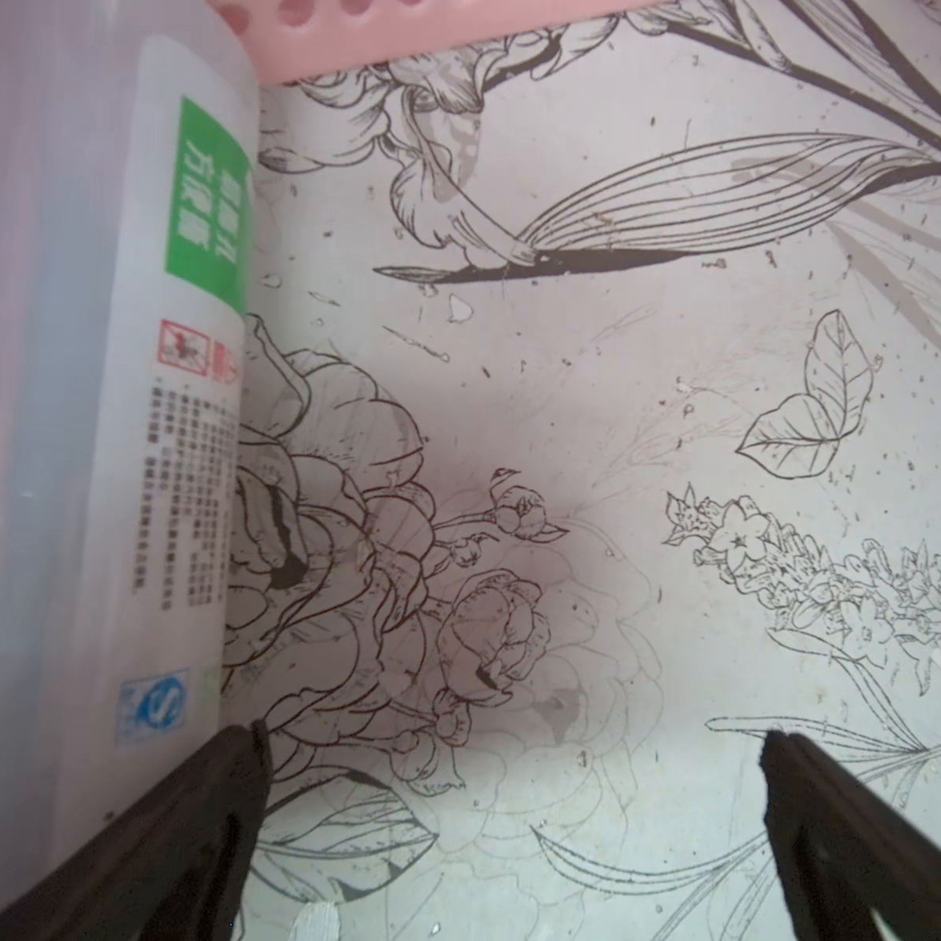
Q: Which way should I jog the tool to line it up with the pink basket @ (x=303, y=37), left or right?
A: left
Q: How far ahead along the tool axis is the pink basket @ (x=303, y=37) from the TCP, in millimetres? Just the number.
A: 99
